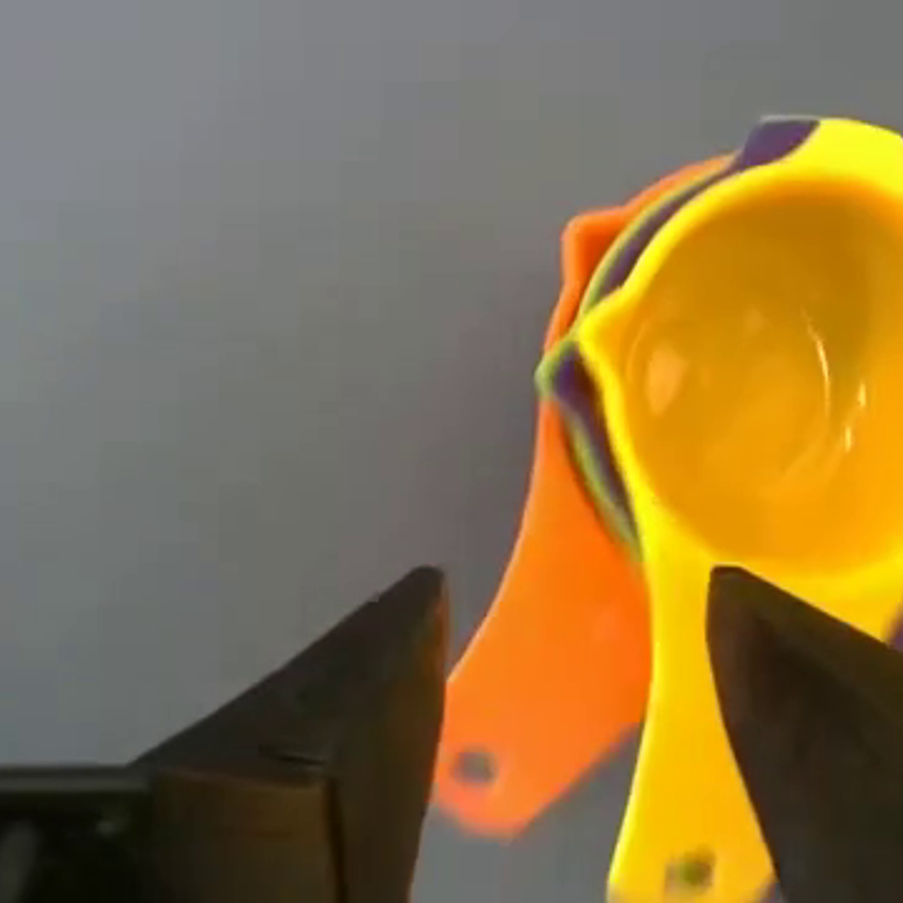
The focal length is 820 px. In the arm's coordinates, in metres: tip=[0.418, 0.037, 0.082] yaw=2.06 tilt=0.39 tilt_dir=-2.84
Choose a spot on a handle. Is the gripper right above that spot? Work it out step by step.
Handle: at (691, 839)
Going straight down, the gripper lands at: (542, 568)
Error right in the image ≈ 0.028 m
Error up in the image ≈ -0.050 m
Image right, in the arm's axes = (cos(yaw), sin(yaw)) = (cos(2.06), sin(2.06)) = (-0.470, 0.883)
Image up, in the arm's axes = (-sin(yaw), cos(yaw)) = (-0.883, -0.470)
Move = error right · image right + error up · image up = 0.028 · (-0.470, 0.883) + (-0.050) · (-0.883, -0.470) = (0.031, 0.048) m
New position = tip + move = (0.418, 0.037) + (0.031, 0.048) = (0.449, 0.085) m
Length of the move = √(0.031² + 0.048²) = 0.057 m
Lined up (within 0.02 m)? 0.057 ≥ 0.02, so no
